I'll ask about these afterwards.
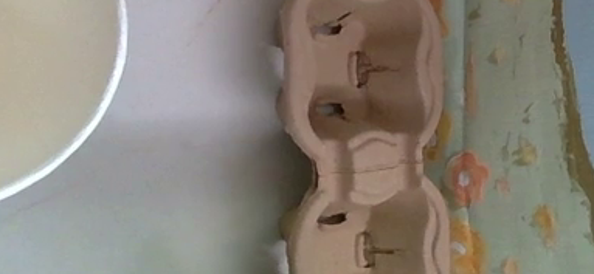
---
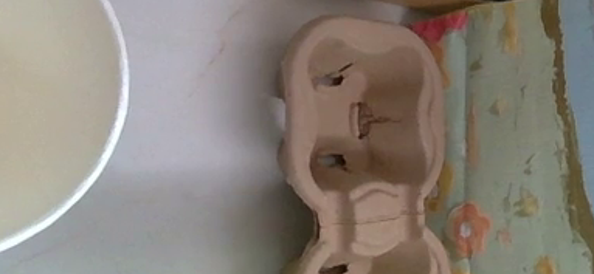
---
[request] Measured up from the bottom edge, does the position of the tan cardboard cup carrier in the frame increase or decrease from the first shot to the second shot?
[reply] decrease
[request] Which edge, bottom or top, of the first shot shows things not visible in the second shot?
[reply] bottom
